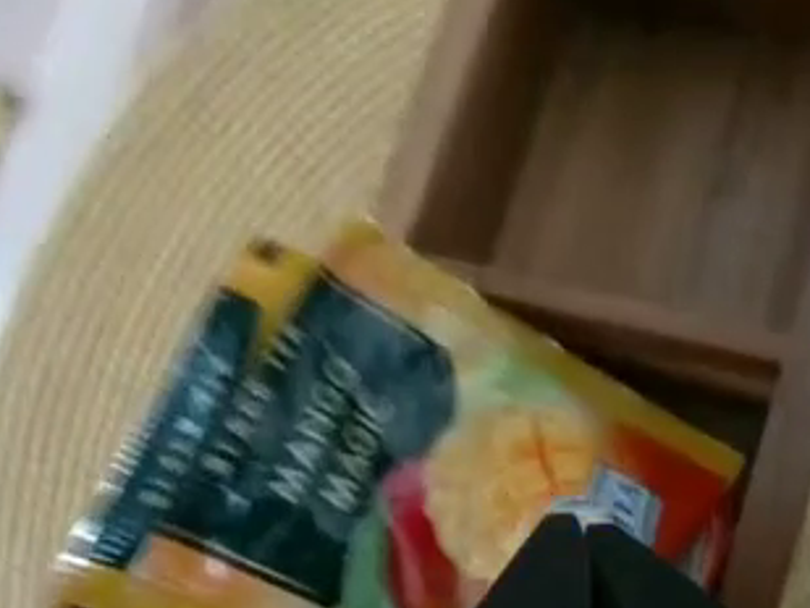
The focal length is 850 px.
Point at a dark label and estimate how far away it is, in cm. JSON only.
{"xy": [342, 404], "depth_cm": 12.3}
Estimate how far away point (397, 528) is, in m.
0.121
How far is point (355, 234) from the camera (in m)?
0.129
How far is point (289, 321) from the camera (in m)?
0.123
